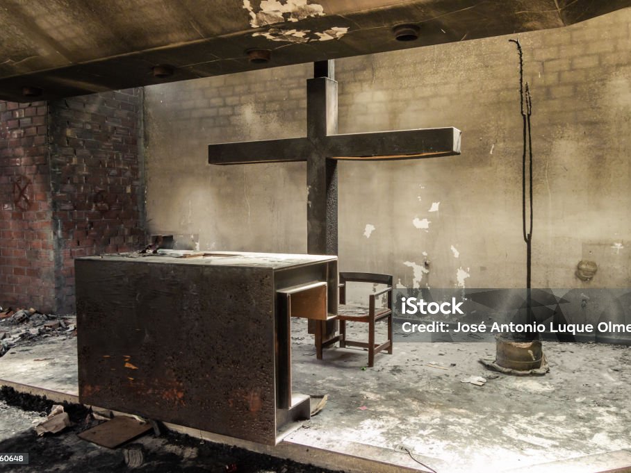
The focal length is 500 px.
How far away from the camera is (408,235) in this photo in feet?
18.1

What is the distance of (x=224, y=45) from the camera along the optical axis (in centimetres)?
335

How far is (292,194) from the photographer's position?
19.9 ft

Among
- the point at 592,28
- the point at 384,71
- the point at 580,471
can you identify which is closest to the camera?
the point at 580,471

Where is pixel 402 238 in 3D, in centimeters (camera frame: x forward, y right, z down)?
(553, 97, 2)

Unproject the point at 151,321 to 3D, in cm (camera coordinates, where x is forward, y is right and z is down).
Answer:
(304, -100, 51)

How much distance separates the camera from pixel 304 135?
595cm

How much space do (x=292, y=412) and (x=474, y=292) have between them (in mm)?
2931

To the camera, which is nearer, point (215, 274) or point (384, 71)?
point (215, 274)

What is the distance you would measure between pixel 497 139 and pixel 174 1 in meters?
3.40

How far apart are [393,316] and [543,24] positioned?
3.59 metres

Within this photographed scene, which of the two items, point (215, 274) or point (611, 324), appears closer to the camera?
point (215, 274)

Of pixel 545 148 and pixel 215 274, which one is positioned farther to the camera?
pixel 545 148

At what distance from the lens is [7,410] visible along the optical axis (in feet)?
12.0

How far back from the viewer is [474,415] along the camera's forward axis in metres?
3.14

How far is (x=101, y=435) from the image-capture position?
3158 millimetres

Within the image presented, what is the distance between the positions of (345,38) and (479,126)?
95.0 inches

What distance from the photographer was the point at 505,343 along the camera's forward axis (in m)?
4.00

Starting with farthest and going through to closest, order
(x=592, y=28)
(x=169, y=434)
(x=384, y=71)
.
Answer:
(x=384, y=71), (x=592, y=28), (x=169, y=434)

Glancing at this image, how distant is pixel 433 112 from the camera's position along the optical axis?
5.31 meters

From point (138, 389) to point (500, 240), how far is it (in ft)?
12.1

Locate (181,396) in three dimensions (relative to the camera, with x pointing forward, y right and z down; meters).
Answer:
(2.98, -0.80, 0.95)

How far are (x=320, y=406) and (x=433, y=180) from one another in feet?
9.83
